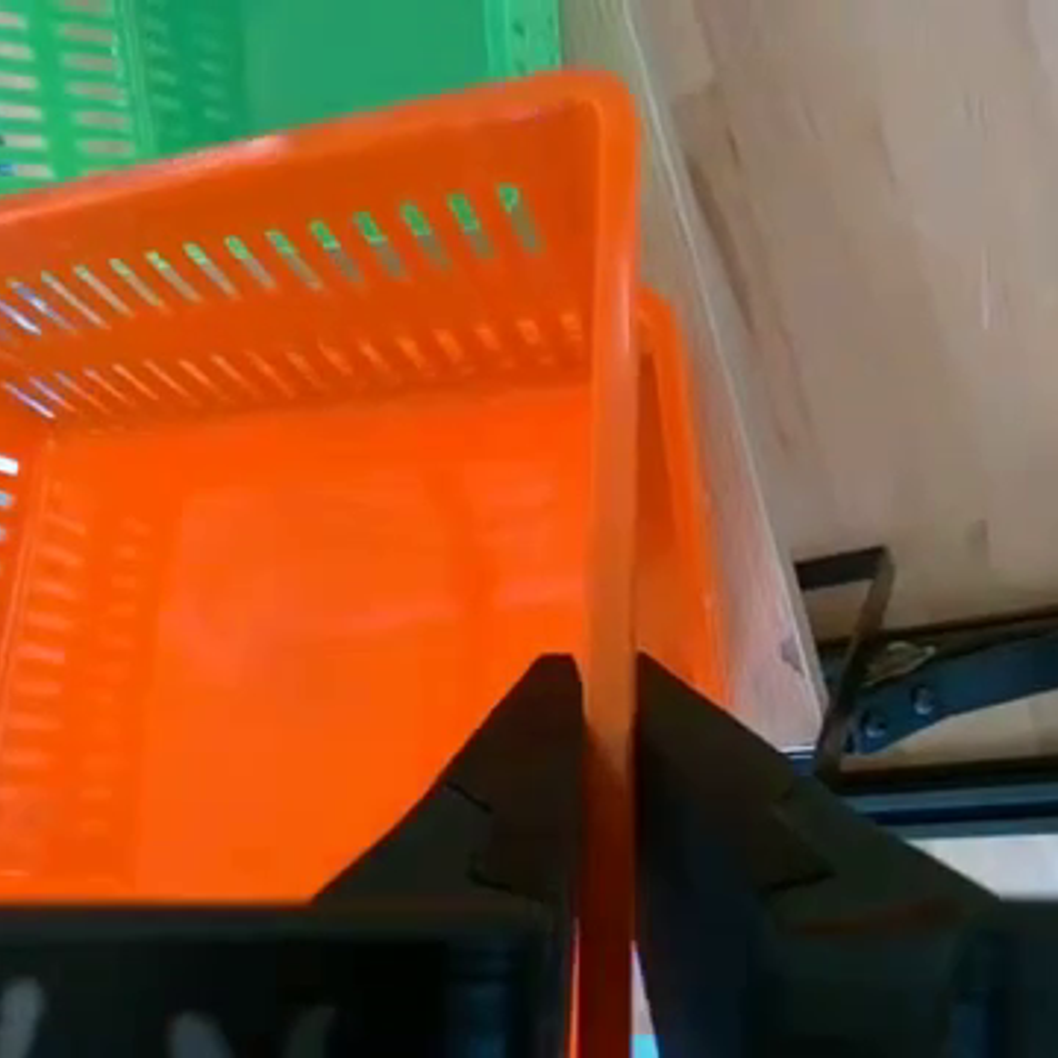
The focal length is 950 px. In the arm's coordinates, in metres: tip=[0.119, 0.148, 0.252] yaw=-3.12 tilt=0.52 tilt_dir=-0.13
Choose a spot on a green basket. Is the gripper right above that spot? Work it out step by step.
Green basket: pixel (77, 86)
Spot straight below the gripper: (905, 392)
Error right in the image ~ -0.189 m
Error up in the image ~ 0.089 m
Image right, in the arm's axes = (cos(yaw), sin(yaw)) = (cos(-3.12), sin(-3.12)) = (-1.000, -0.022)
Image up, in the arm's axes = (-sin(yaw), cos(yaw)) = (0.022, -1.000)
Move = error right * image right + error up * image up = -0.189 * (-1.000, -0.022) + 0.089 * (0.022, -1.000) = (0.191, -0.085) m
Target = tip + move = (0.119, 0.148) + (0.191, -0.085) = (0.310, 0.063) m
Distance to move = sqrt(0.191**2 + (-0.085)**2) = 0.209 m
Lined up (within 0.02 m)? 0.209 >= 0.02, so no
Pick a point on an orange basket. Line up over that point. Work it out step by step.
Orange basket: pixel (154, 512)
Spot straight below the gripper: (905, 392)
Error right in the image ~ -0.139 m
Error up in the image ~ -0.012 m
Image right, in the arm's axes = (cos(yaw), sin(yaw)) = (cos(-3.12), sin(-3.12)) = (-1.000, -0.022)
Image up, in the arm's axes = (-sin(yaw), cos(yaw)) = (0.022, -1.000)
Move = error right * image right + error up * image up = -0.139 * (-1.000, -0.022) + (-0.012) * (0.022, -1.000) = (0.139, 0.015) m
Target = tip + move = (0.119, 0.148) + (0.139, 0.015) = (0.258, 0.163) m
Distance to move = sqrt(0.139**2 + 0.015**2) = 0.140 m
Lined up to begin with (within 0.02 m)? 0.140 >= 0.02, so no
